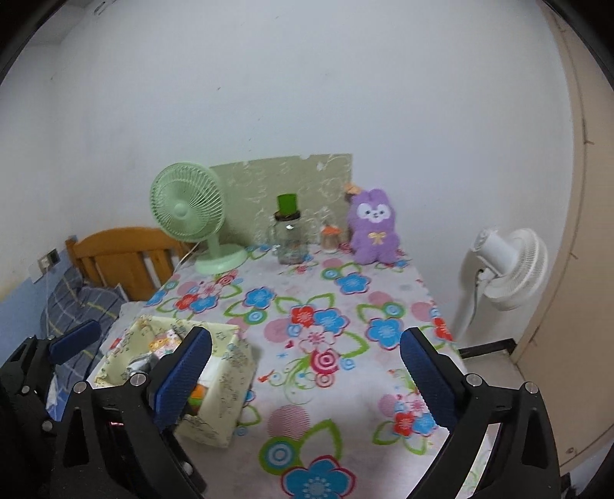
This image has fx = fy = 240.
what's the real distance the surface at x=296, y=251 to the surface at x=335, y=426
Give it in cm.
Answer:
46.4
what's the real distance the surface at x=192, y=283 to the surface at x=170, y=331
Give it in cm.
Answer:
31.1
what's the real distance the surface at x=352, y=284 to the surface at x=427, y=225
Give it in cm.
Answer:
38.1
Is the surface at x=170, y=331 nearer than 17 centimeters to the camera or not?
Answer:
No
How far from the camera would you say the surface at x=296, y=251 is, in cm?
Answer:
64.5
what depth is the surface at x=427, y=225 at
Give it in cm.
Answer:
71.0
